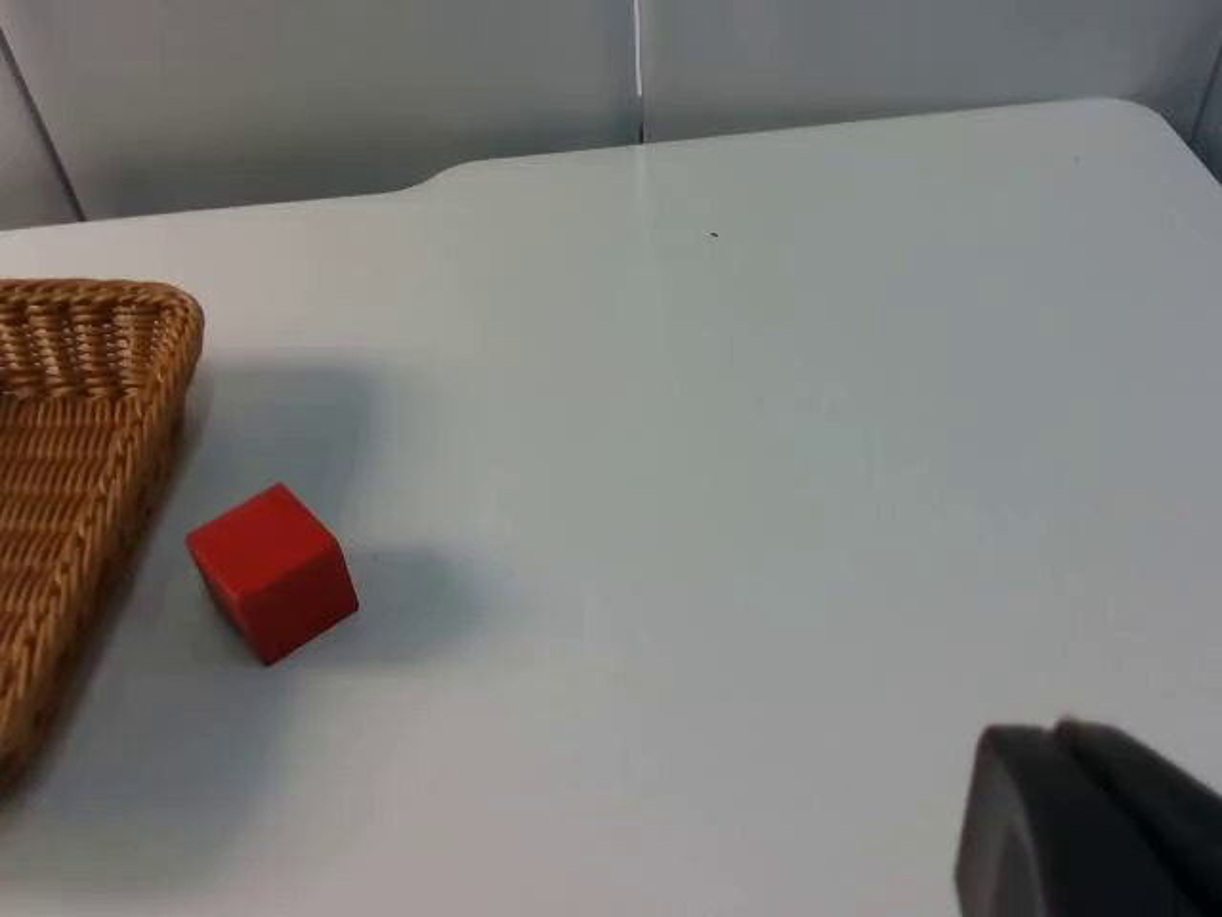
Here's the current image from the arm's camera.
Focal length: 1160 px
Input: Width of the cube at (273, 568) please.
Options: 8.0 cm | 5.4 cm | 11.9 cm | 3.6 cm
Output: 5.4 cm
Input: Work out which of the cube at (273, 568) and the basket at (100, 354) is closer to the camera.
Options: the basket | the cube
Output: the cube
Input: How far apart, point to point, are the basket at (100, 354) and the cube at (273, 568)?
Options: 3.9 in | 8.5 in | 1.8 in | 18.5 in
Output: 8.5 in
